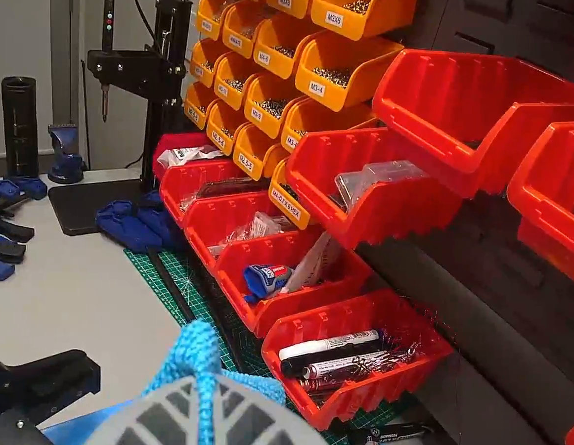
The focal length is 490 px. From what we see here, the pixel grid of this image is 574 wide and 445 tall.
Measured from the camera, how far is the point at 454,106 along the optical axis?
0.41 m

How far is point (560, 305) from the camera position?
1.407ft

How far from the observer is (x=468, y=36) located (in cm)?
47.9

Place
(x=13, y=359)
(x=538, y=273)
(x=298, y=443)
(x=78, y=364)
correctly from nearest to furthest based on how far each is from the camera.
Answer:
1. (x=298, y=443)
2. (x=78, y=364)
3. (x=538, y=273)
4. (x=13, y=359)

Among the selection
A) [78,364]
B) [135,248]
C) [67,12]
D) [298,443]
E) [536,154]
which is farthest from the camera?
[67,12]

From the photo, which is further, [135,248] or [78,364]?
[135,248]

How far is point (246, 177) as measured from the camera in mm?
686

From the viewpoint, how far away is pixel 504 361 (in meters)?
0.47

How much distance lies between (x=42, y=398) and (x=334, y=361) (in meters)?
0.33

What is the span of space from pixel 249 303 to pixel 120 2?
4.843ft

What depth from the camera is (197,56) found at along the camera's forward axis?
0.81 metres

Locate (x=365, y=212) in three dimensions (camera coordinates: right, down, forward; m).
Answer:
(0.067, -0.009, 0.417)

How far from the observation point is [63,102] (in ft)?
7.48

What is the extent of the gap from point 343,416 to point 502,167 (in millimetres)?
285

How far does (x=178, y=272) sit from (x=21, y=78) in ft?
1.46

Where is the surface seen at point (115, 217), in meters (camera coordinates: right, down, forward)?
(-0.285, -0.012, 0.784)

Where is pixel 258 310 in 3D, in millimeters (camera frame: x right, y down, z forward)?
(-28, 96, 531)

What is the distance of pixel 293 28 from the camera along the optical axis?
0.64 meters

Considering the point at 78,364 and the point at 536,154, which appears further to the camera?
the point at 536,154

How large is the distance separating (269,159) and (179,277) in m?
0.23

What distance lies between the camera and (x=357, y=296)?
570 mm

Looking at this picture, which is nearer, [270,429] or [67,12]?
[270,429]

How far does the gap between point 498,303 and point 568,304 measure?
0.230ft
